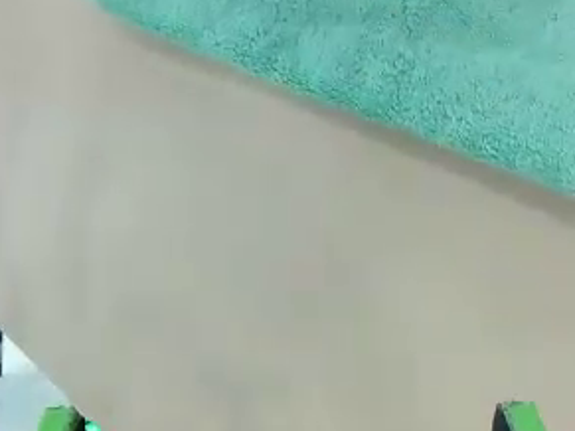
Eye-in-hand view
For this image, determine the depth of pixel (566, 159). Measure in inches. 11
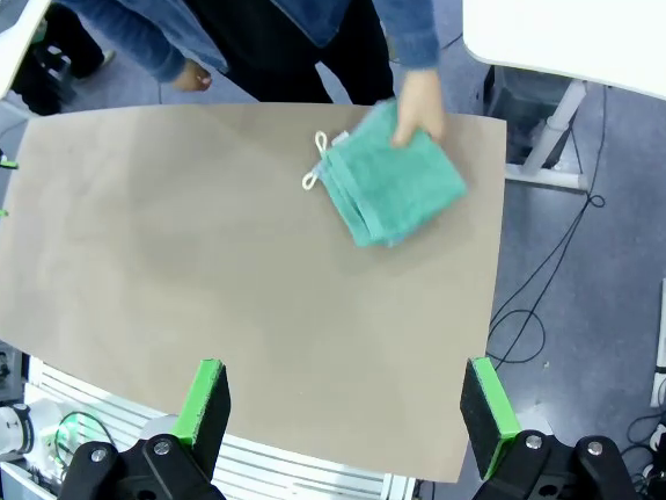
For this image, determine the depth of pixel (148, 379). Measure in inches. 28
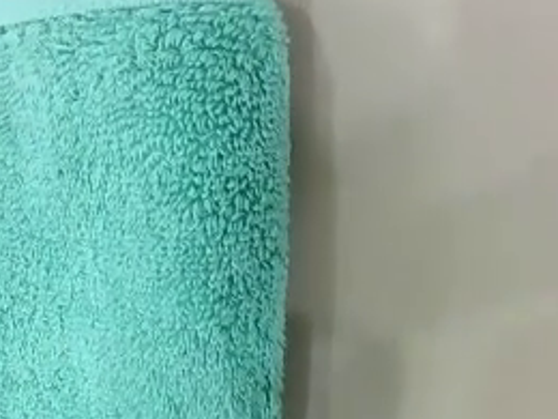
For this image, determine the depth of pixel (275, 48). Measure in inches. 6
